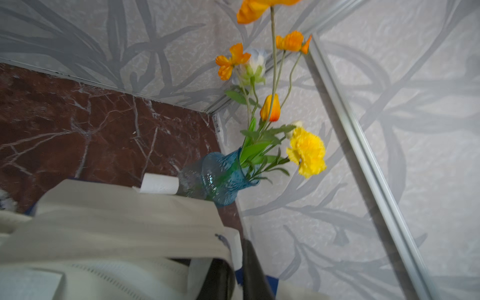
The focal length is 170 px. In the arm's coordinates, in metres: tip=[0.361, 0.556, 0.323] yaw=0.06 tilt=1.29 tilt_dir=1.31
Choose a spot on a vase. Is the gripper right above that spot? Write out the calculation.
Vase: at (212, 179)
Going straight down, the gripper lands at: (86, 277)
Offset right in the picture ≈ 0.125 m
Offset up in the picture ≈ 0.167 m
Picture right, in the arm's axes = (cos(yaw), sin(yaw)) = (cos(0.06), sin(0.06)) = (0.998, 0.060)
Picture up, in the arm's axes = (-sin(yaw), cos(yaw)) = (-0.060, 0.998)
Move = offset right × picture right + offset up × picture up = 0.125 × (0.998, 0.060) + 0.167 × (-0.060, 0.998) = (0.115, 0.174) m
New position = tip + move = (0.361, 0.556) + (0.115, 0.174) = (0.476, 0.730) m
Distance to move = √(0.115² + 0.174²) = 0.209 m
Lined up (within 0.02 m)? 0.209 ≥ 0.02, so no
